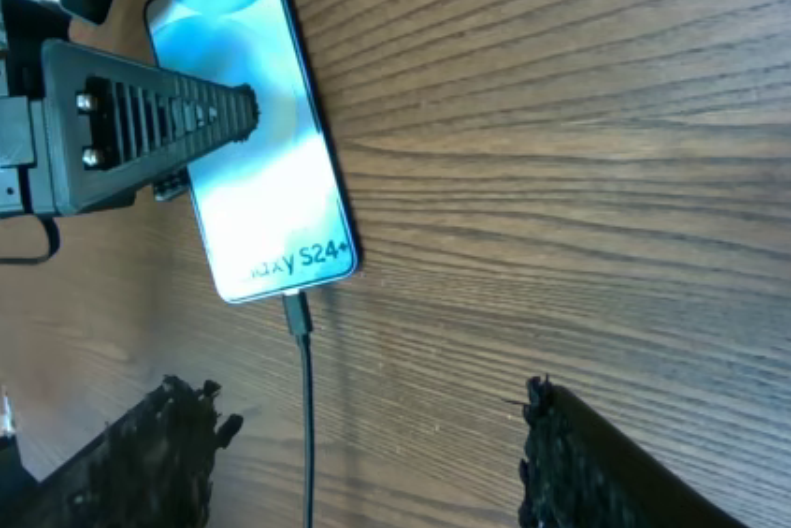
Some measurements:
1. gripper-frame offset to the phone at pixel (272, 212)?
Left 5.4 centimetres, down 6.5 centimetres and forward 20.1 centimetres.
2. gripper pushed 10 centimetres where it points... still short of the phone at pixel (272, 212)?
Yes.
